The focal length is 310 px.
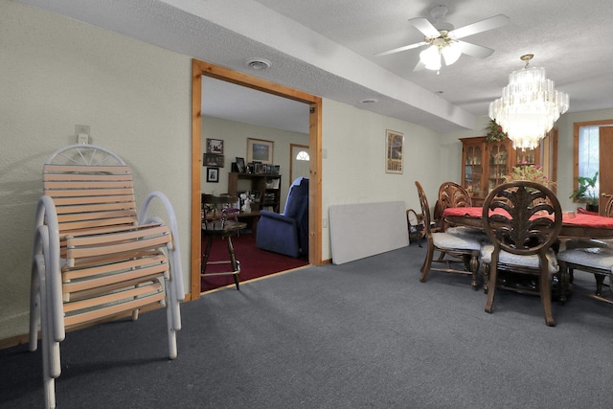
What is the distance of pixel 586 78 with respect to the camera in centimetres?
358

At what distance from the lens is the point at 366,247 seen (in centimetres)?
416

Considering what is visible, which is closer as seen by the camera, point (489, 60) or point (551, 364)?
point (551, 364)

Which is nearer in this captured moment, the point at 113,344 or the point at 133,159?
the point at 113,344

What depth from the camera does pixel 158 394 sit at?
141 centimetres

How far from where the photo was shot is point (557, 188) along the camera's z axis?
5.13 metres

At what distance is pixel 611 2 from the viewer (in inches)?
84.6

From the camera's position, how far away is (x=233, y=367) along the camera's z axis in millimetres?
1618

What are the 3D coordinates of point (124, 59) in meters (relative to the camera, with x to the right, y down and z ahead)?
(-1.31, -1.03, 2.21)

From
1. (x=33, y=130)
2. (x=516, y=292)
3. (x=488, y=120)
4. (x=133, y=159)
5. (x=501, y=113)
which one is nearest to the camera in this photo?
(x=33, y=130)

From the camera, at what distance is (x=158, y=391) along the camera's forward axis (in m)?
1.43

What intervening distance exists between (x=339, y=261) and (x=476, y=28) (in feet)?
8.68

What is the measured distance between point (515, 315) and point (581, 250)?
0.75m

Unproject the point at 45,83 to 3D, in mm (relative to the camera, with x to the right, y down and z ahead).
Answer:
(-1618, -748, 1913)

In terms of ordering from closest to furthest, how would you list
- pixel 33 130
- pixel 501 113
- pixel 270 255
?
1. pixel 33 130
2. pixel 501 113
3. pixel 270 255

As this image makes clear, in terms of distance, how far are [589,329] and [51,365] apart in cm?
307

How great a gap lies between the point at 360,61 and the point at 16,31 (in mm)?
2688

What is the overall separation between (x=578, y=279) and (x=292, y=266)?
3.01 metres

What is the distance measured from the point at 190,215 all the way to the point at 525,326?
263 centimetres

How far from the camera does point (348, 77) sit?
9.96 ft

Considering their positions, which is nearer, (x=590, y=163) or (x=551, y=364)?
(x=551, y=364)

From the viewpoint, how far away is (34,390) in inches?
56.2

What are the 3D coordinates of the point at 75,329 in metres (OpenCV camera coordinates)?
(-1.51, 0.81, 2.01)
